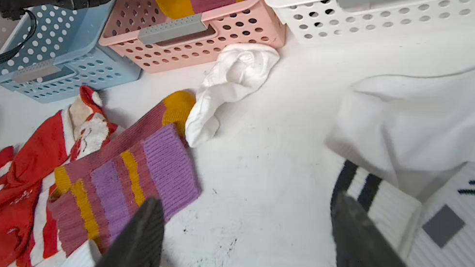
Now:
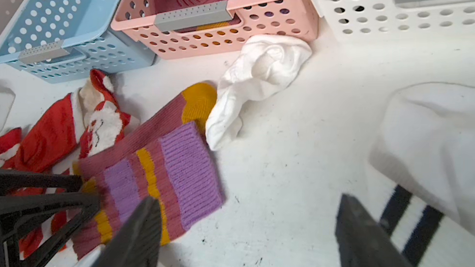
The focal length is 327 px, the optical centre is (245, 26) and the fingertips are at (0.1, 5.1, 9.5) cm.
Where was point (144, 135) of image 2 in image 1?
[128, 139]
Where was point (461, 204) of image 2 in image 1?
[400, 173]
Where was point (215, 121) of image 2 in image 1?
[193, 120]
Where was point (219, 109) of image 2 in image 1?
[196, 109]
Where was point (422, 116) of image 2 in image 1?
[369, 103]
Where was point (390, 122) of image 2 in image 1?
[344, 111]
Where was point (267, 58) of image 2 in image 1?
[240, 64]
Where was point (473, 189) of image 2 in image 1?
[410, 160]
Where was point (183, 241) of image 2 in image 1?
[166, 232]
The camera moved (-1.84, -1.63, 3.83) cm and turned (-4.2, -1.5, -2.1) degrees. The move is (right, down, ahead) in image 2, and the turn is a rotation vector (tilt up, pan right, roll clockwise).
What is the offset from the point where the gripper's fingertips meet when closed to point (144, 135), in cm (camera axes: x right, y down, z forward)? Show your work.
In image 1: (128, 139)
Lens distortion: small
With the camera's turn undone = (128, 139) rotated by (4.2, 1.5, 2.1) degrees = (136, 108)
Disparity in y = 108 - 135 = -27 px
Pixels from centre = 108 - 26 = 82 px
Depth = (focal length × move down - pixels from centre × move ahead) / disparity = (327 × (-1.63) - 82 × 3.83) / (-27) = (-533.01 - 314.06) / (-27) = -847.07 / (-27) = 31.4 cm
Right of the camera ≈ -9.7 cm
Down from the camera ≈ 9.8 cm
Offset = (right, down, depth) - fingertips = (-9.7, 9.8, 31.4) - (0.1, 5.1, 9.5) = (-9.8, 4.7, 21.9) cm
Between the fingers? no
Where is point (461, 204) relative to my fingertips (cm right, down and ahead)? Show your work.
In image 1: (400, 173)
Lens distortion: small
With the camera's turn undone = (400, 173) rotated by (4.2, 1.5, 2.1) degrees = (401, 152)
Disparity in x = 401 - 461 = -60 px
Pixels from centre = 401 - 245 = 156 px
Depth = (focal length × move right - pixels from centre × move ahead) / disparity = (327 × (-1.84) - 156 × 3.83) / (-60) = (-601.68 - 597.48) / (-60) = -1199.16 / (-60) = 20.0 cm
Right of the camera ≈ 13.2 cm
Down from the camera ≈ 10.2 cm
Offset = (right, down, depth) - fingertips = (13.2, 10.2, 20.0) - (0.1, 5.1, 9.5) = (13.1, 5.1, 10.5) cm
Between the fingers? no
